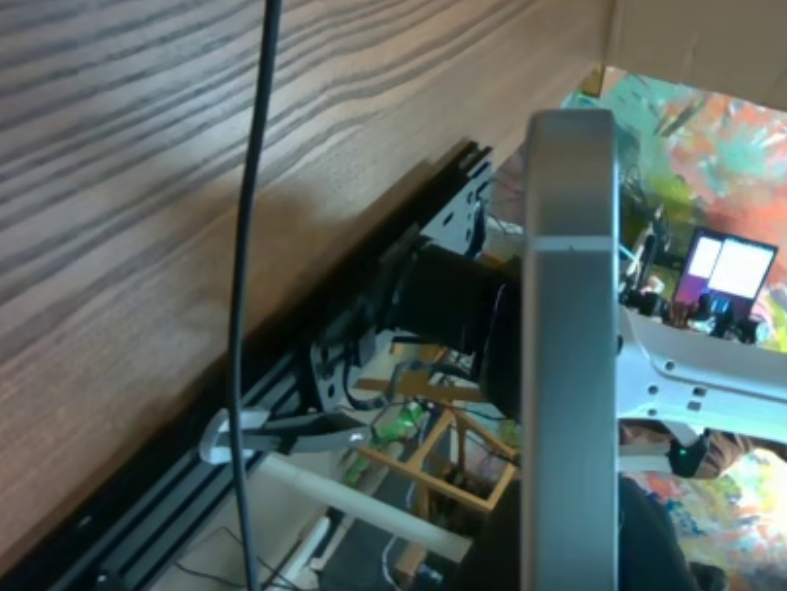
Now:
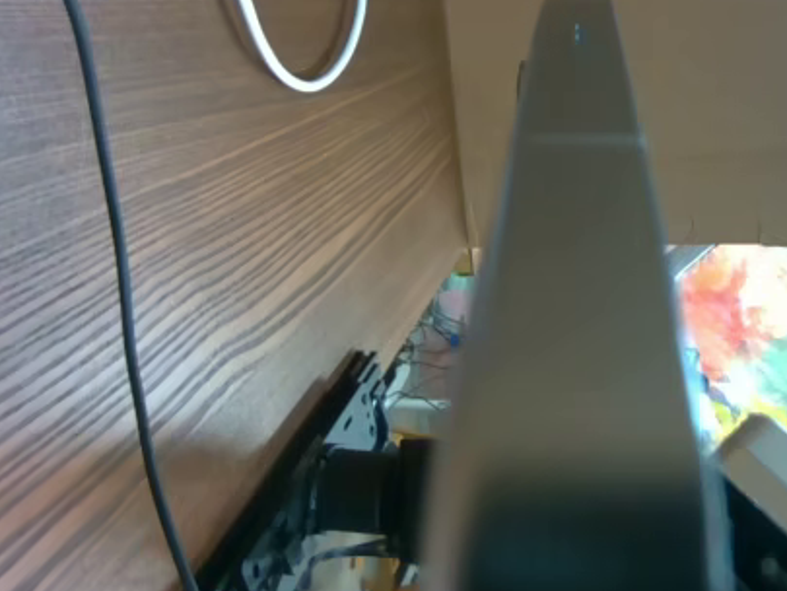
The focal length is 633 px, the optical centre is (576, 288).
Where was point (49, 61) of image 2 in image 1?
out of view
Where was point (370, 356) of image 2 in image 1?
[483, 151]
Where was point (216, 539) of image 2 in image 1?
[289, 306]
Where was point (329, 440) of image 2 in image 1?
[425, 232]
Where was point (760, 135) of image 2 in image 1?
out of view
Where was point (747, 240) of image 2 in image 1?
out of view
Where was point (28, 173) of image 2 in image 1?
out of view
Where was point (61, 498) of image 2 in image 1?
[119, 210]
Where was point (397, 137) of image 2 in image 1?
out of view
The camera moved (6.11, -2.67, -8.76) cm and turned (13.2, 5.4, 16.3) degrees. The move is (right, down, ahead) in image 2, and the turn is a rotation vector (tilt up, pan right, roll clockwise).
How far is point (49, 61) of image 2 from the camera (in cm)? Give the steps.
In image 1: out of view, so can't triangulate
Estimated depth ≈ 28.3 cm
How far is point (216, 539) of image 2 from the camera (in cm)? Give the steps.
In image 1: (289, 306)
Lens distortion: small
Corrected for the turn = (289, 306) rotated by (-13.2, -5.4, -16.3) degrees = (238, 557)
Shift in x = 238 − 216 = 22 px
Pixels from centre = 238 − 576 = -338 px
Depth = (focal length × move right − pixels from centre × move ahead) ÷ shift = (633 × 6.11 − (-338) × (-8.76)) ÷ 22 = (3867.63 − 2960.88) ÷ 22 = 906.75 ÷ 22 = 41.2 cm
